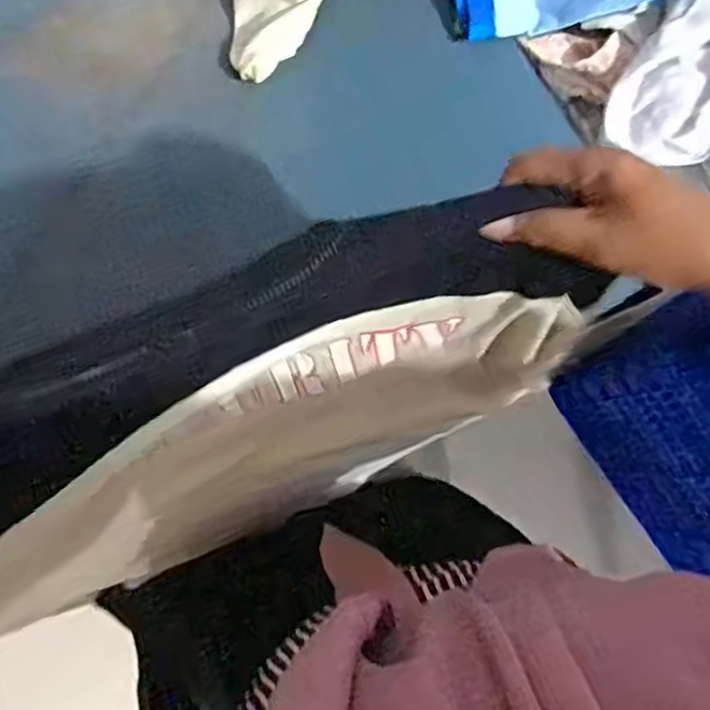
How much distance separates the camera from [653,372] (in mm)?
1074

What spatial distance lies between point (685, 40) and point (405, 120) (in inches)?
9.52

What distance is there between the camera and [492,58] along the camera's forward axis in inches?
24.35

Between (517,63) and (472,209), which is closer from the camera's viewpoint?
(472,209)

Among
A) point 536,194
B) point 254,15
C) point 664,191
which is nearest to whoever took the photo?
point 664,191

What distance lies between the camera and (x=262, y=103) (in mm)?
607

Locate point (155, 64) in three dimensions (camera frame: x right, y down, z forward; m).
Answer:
(-0.175, -0.256, 0.585)

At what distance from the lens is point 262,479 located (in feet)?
2.007

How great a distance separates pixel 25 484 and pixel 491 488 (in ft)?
3.142

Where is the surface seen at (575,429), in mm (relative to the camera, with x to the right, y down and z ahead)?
(393, 126, 1364)

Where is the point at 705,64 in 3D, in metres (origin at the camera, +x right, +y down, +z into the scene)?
(0.297, -0.250, 0.610)

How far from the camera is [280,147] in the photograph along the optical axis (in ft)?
1.950

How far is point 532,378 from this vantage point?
58.2 centimetres

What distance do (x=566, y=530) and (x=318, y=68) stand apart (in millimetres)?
912

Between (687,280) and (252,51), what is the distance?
1.384 ft

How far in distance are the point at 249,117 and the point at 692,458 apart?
82.1 centimetres

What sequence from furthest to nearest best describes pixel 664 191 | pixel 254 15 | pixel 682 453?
pixel 682 453 → pixel 254 15 → pixel 664 191

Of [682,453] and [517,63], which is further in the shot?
[682,453]

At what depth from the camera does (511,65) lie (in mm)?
622

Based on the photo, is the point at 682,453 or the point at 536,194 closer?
the point at 536,194

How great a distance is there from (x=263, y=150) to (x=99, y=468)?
300 millimetres

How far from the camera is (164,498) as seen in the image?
578mm

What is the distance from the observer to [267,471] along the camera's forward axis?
60.4 cm
